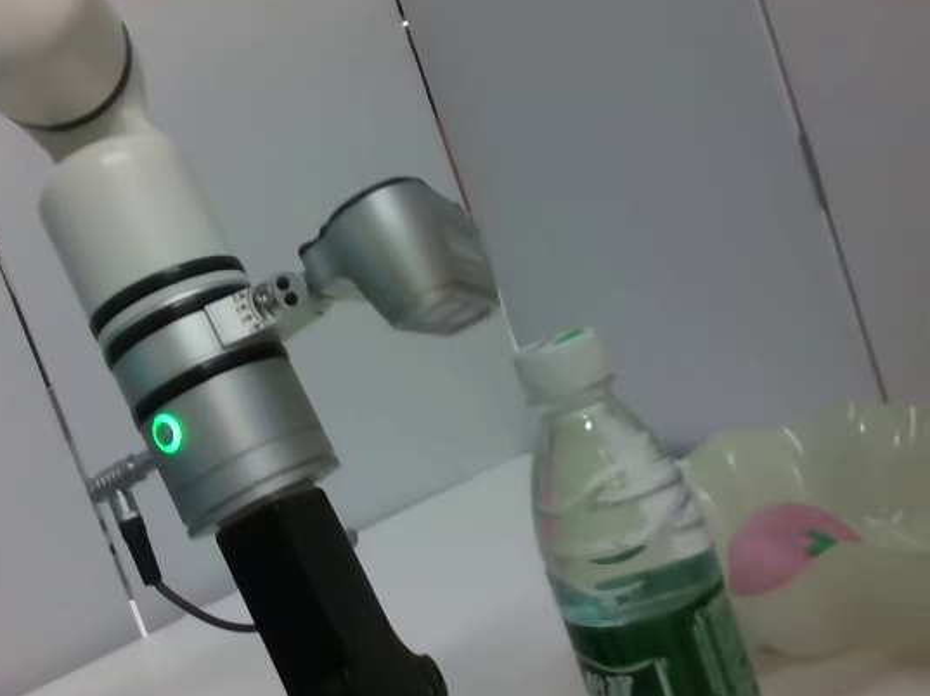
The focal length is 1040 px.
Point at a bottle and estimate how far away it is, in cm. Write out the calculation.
Location: (631, 563)
Opposite edges: (550, 583), (705, 531)
Span in pixels = sqrt((705 - 550)**2 + (583 - 531)**2) = 163 px
Real span ~ 5.8 cm
Depth = focal length * real span / span in pixels = 1040 * 5.8 / 163 = 37.0 cm
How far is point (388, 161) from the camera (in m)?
0.951
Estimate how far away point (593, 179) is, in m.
0.796
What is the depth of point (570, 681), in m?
0.517
